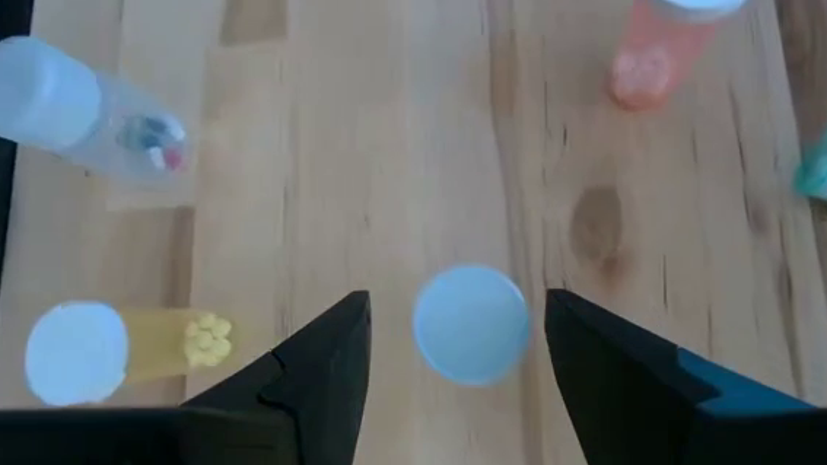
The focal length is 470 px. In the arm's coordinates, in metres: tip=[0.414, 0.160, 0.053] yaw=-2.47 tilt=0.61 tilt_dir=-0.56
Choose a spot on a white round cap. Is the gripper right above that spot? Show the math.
White round cap: pixel (471, 309)
Going straight down, the gripper lands at: (467, 309)
Error right in the image ≈ 0.002 m
Error up in the image ≈ 0.000 m
Image right, in the arm's axes = (cos(yaw), sin(yaw)) = (cos(-2.47), sin(-2.47)) = (-0.783, -0.622)
Image up, in the arm's axes = (-sin(yaw), cos(yaw)) = (0.622, -0.783)
Move = error right × image right + error up × image up = 0.002 × (-0.783, -0.622) + 0.000 × (0.622, -0.783) = (-0.002, -0.001) m
New position = tip + move = (0.414, 0.160) + (-0.002, -0.001) = (0.412, 0.159) m
Distance to move = √((-0.002)² + (-0.001)²) = 0.002 m
Lined up (within 0.02 m)? 0.002 < 0.02, so yes
